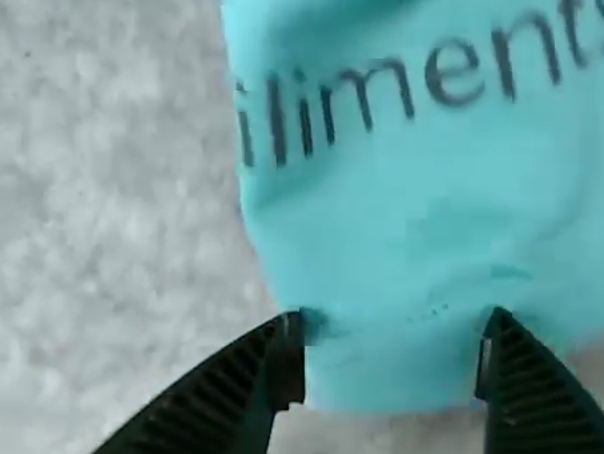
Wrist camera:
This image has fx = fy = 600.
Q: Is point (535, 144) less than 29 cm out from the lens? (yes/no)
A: Yes
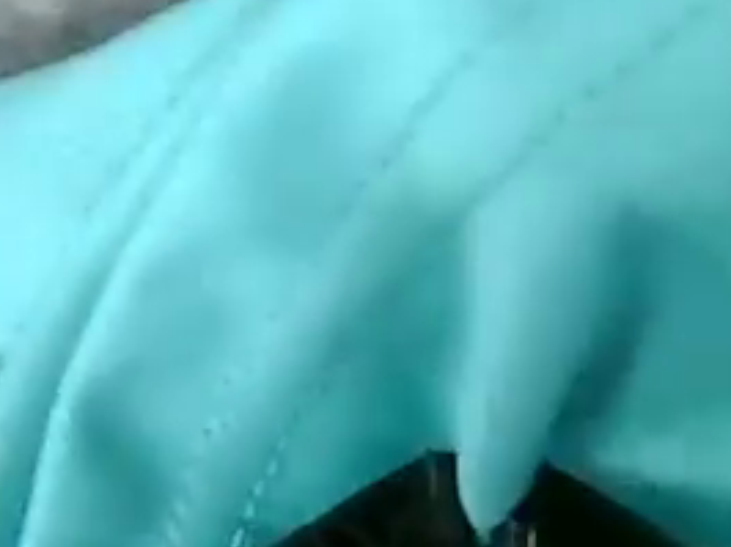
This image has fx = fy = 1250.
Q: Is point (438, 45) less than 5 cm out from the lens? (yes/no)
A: No
